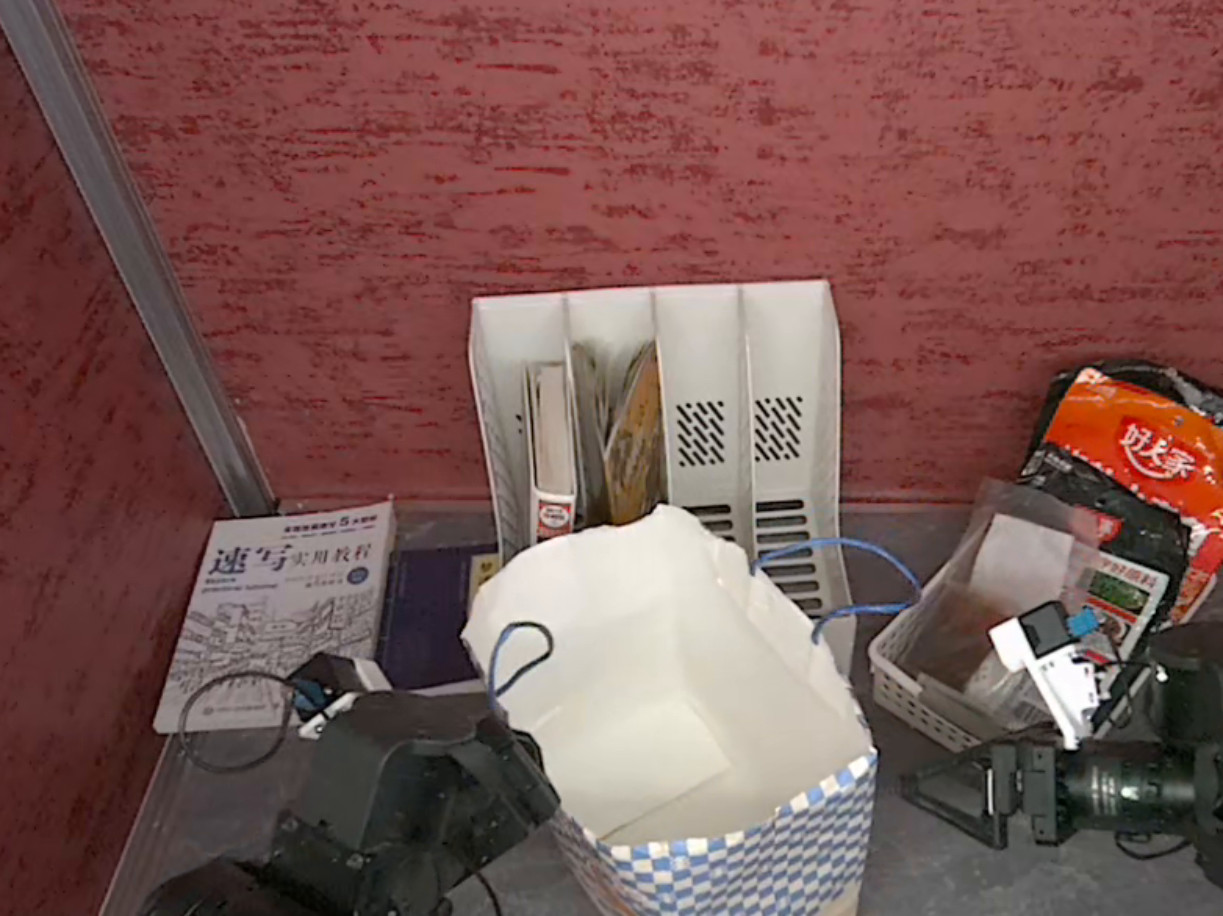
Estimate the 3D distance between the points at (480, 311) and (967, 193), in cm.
44.5
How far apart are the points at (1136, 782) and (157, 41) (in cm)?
91.0
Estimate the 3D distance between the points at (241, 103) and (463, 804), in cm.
65.5
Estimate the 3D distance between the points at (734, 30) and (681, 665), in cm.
51.6
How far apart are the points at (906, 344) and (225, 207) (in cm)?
63.0
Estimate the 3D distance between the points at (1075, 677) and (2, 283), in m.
0.833
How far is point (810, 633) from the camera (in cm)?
77.3
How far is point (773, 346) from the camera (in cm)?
108.3
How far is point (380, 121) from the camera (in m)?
0.937
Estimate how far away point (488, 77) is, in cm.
90.5
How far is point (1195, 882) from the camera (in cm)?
96.2
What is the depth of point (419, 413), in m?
1.177
